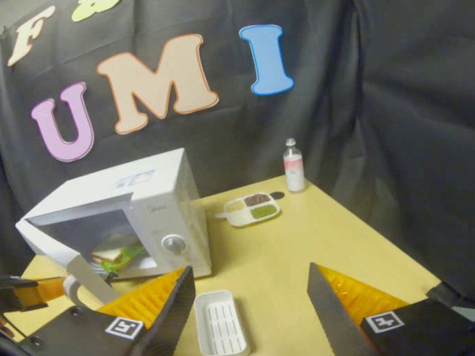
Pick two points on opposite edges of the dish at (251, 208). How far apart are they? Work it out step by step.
Real size ≈ 17.9 cm
Edge pixels: (218, 217), (276, 202)
Size in the image = √((276 − 218)² + (217 − 202)²) = 60 px
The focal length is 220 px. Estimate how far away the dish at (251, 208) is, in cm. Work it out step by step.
Distance from the camera = focal length × real size / size in the image = 220 × 17.9 / 60 = 65.6 cm
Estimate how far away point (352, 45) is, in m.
0.634
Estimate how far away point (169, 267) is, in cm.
42.1
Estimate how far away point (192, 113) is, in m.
0.681
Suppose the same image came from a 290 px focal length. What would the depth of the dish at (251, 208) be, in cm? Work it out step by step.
Distance from the camera = focal length × real size / size in the image = 290 × 17.9 / 60 = 86.5 cm
